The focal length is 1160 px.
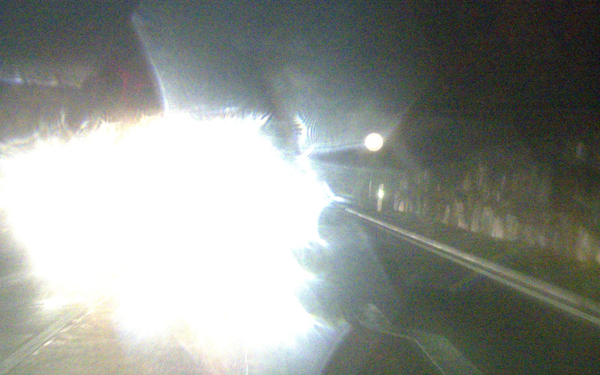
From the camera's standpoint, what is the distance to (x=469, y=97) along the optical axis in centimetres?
4228

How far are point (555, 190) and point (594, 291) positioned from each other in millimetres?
5303

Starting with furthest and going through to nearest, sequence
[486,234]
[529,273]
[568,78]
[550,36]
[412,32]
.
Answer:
[412,32], [568,78], [550,36], [486,234], [529,273]

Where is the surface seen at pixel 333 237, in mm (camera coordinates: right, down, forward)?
(1179, 1740, 40467)

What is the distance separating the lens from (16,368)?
28.8ft

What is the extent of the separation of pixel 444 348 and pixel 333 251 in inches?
1192

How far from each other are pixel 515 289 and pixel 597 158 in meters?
2.72

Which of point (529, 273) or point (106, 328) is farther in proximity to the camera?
point (529, 273)

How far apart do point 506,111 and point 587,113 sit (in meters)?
8.79

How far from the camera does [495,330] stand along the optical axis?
1121 cm

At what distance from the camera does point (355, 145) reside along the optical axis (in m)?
40.4

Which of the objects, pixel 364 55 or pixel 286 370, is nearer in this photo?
pixel 286 370

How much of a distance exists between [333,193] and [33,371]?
31.8m

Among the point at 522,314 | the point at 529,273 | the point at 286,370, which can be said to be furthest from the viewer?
the point at 529,273

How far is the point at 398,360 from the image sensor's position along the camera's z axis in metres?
9.33

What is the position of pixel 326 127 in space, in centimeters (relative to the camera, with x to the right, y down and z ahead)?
(93, -210, 4043)

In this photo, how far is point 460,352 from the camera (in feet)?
32.8

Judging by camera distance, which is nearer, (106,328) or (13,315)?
(106,328)

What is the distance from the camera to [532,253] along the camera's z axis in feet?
61.1

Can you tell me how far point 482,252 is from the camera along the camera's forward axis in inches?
786

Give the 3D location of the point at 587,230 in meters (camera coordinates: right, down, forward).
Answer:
(4.17, 0.62, 16.80)

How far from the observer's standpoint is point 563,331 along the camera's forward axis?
438 inches

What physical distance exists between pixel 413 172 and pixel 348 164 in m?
8.78
